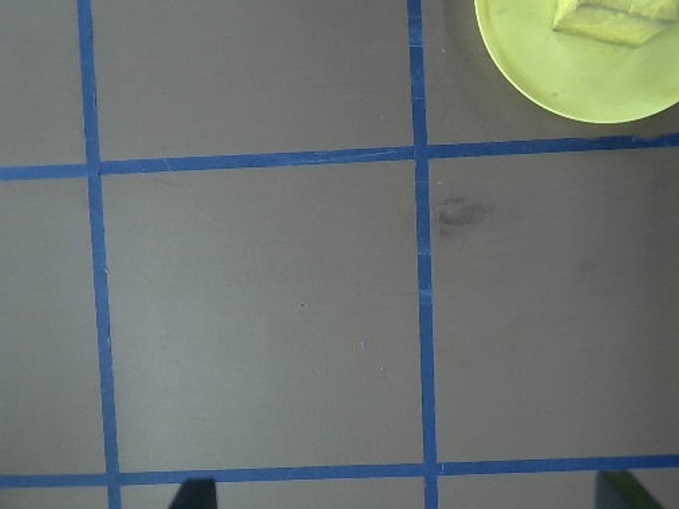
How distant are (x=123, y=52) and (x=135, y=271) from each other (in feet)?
0.53

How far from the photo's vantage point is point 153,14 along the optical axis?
1.488 ft

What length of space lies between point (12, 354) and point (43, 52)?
22.7 centimetres

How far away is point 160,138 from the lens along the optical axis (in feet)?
1.51

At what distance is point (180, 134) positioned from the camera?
0.46 meters

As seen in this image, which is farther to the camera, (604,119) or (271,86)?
(271,86)

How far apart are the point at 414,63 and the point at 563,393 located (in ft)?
0.87

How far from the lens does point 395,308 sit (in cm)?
45.8

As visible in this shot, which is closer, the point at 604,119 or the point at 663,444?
the point at 604,119

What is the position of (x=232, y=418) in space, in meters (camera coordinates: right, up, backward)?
(-0.081, -0.125, -0.472)

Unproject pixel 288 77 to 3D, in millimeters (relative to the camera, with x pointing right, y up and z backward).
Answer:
(-37, 129, -451)

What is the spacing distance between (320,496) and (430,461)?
0.09 m

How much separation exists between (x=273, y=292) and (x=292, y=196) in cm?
7.3

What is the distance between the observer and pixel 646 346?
0.45 meters

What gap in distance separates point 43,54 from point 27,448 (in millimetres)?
298

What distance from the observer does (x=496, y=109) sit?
0.44 m

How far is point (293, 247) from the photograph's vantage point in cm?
46.0

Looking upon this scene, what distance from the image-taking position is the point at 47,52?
460 mm

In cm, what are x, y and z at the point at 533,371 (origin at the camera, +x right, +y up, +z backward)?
(14.4, -8.7, -45.6)

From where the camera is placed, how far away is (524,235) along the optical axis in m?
0.45
